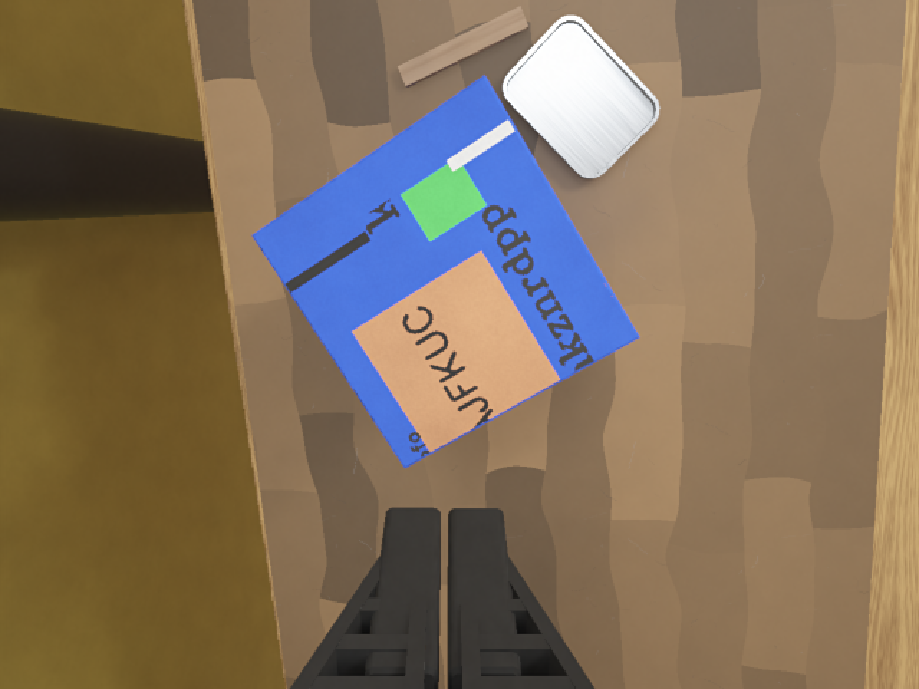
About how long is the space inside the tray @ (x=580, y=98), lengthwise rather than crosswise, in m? 0.070
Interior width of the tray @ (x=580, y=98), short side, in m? 0.051
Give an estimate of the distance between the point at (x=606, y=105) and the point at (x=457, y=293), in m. 0.216
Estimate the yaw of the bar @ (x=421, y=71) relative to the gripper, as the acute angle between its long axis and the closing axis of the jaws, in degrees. 24
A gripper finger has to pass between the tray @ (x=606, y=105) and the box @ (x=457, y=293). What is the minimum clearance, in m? 0.010
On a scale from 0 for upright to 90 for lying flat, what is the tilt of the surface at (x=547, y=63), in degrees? 90
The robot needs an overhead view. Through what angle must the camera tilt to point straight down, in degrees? 14
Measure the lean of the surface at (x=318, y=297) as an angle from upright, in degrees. 90
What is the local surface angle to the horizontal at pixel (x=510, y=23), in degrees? 1
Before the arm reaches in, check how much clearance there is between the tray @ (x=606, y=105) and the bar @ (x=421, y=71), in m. 0.010
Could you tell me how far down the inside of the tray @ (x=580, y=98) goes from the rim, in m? 0.008
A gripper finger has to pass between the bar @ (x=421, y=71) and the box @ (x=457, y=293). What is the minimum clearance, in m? 0.048
